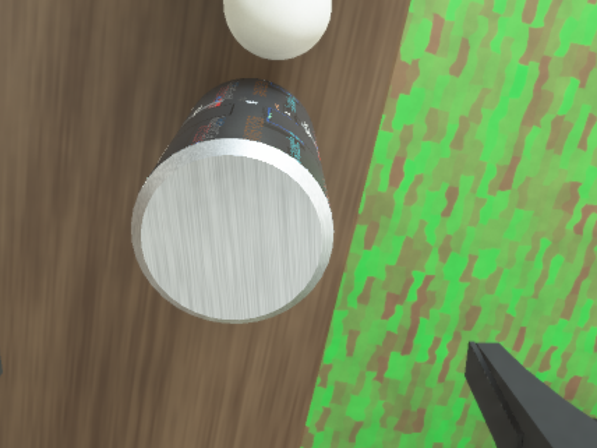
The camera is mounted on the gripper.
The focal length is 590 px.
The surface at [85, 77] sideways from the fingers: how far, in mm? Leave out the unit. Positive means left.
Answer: 90
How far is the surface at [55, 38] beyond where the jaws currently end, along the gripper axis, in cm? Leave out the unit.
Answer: 19
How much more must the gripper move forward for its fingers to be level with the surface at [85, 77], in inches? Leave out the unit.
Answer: 8
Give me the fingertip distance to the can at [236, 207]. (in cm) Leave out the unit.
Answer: 8
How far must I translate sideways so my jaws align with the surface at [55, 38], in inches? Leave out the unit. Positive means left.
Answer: 4
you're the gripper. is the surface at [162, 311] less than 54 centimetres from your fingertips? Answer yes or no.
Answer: Yes
